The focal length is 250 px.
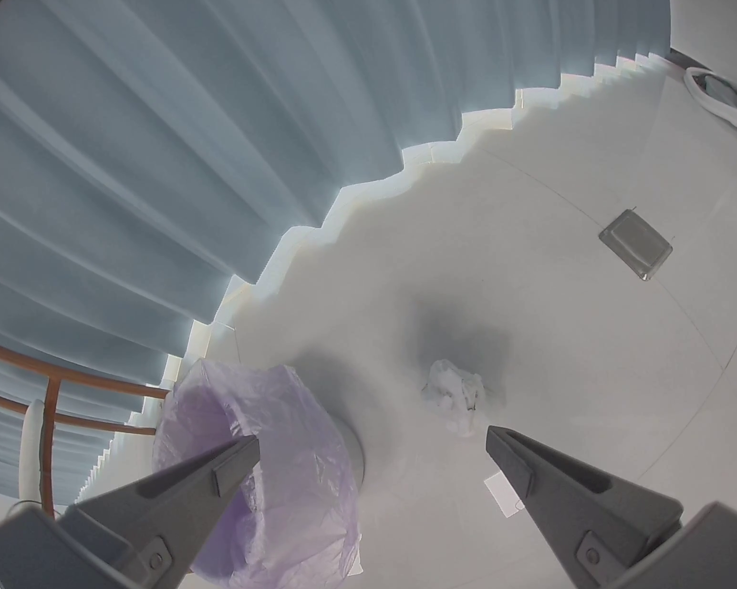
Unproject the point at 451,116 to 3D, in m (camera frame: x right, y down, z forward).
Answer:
(0.191, -0.426, 0.503)

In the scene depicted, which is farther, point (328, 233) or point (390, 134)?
point (328, 233)

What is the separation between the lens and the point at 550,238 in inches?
14.87

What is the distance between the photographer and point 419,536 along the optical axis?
26.0cm

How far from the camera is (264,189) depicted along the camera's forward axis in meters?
0.521

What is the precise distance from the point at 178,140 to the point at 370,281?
49.0 cm

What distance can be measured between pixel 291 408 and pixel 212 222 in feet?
1.487

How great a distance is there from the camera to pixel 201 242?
46.6cm

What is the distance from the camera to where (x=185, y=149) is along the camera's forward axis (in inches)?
15.45

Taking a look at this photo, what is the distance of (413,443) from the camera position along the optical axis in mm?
332

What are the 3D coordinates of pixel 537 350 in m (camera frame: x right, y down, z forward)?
(0.252, 0.079, 0.316)

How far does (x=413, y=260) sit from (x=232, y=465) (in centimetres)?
45.1

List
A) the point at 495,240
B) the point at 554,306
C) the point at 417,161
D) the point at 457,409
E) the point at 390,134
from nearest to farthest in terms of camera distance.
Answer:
the point at 457,409 < the point at 554,306 < the point at 495,240 < the point at 390,134 < the point at 417,161

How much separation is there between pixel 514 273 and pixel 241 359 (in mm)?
634

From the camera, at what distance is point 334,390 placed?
42.8 cm

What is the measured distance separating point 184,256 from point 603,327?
2.872 ft

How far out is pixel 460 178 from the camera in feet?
1.724

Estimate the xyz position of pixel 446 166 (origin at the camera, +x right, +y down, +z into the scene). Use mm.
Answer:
(189, -318, 561)

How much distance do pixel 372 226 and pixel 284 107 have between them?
0.324 m

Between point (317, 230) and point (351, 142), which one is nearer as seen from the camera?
point (351, 142)

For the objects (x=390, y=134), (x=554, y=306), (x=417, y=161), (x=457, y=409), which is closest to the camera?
(x=457, y=409)

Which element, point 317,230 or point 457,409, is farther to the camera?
point 317,230

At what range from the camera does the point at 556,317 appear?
1.053 ft
